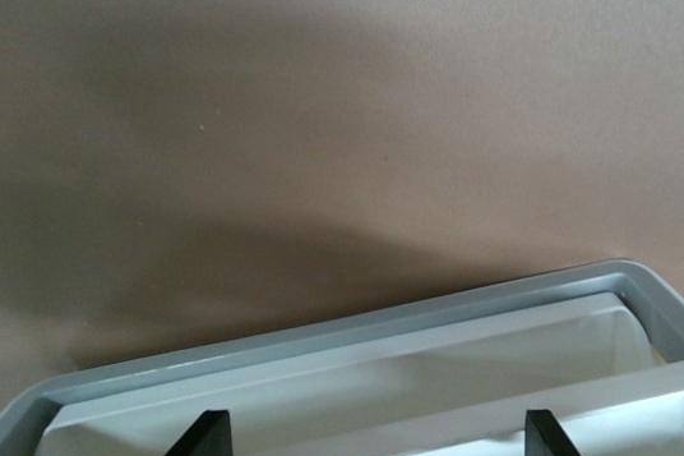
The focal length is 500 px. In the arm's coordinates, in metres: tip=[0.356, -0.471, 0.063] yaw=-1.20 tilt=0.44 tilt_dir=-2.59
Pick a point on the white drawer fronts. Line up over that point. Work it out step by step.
White drawer fronts: at (383, 368)
Where the gripper would land: (381, 418)
Error right in the picture ~ 0.001 m
Error up in the picture ~ -0.013 m (as if seen from straight overhead; perspective puts the point's pixel above the landing spot)
Picture right, in the arm's axes = (cos(yaw), sin(yaw)) = (cos(-1.20), sin(-1.20)) = (0.362, -0.932)
Picture up, in the arm's axes = (-sin(yaw), cos(yaw)) = (0.932, 0.362)
Move = error right * picture right + error up * picture up = 0.001 * (0.362, -0.932) + (-0.013) * (0.932, 0.362) = (-0.012, -0.006) m
Target = tip + move = (0.356, -0.471) + (-0.012, -0.006) = (0.344, -0.477) m
Distance to move = sqrt((-0.012)**2 + (-0.006)**2) = 0.013 m
Lined up to begin with (within 0.02 m)? 0.013 < 0.02, so yes
